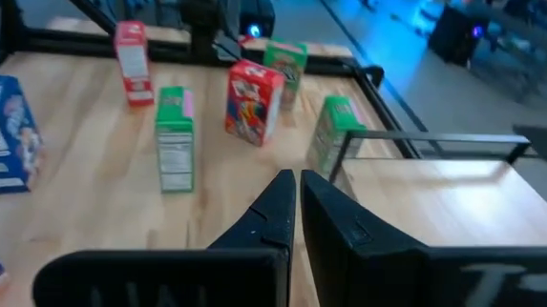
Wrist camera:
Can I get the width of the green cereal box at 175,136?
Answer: 4.1 centimetres
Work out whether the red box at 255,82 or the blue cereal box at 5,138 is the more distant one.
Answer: The red box
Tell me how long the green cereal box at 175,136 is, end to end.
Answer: 13.4 centimetres
